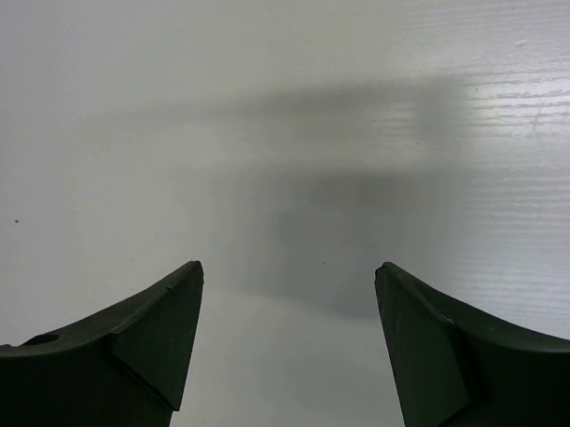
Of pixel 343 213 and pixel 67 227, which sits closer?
pixel 343 213

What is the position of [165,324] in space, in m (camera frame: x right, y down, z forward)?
(-0.034, 0.032, 0.105)

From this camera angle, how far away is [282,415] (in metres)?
0.271

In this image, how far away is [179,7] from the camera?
225mm

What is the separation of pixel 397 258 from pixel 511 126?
90mm

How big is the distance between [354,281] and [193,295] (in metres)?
0.119

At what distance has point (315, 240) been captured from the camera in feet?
0.747

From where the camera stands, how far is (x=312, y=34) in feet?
0.657

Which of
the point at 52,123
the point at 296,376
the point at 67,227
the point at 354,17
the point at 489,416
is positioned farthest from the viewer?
the point at 67,227

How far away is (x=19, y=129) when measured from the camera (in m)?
0.302

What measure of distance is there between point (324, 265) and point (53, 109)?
0.776ft

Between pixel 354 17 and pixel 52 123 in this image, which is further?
pixel 52 123

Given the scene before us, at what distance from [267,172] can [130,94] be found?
11.3 centimetres

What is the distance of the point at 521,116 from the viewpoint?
0.566 feet

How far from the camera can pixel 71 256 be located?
12.42 inches

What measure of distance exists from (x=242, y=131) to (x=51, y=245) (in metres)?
0.215

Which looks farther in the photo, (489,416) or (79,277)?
(79,277)

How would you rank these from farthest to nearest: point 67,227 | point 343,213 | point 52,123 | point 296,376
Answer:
point 67,227 → point 52,123 → point 296,376 → point 343,213

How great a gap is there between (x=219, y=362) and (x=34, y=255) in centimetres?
19.8

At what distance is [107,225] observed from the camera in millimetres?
291

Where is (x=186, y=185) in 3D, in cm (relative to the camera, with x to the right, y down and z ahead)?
(-6.8, -2.0, 25.4)

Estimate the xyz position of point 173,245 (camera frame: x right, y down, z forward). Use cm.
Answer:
(-8.2, 2.4, 27.1)

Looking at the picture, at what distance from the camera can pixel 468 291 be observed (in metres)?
0.200
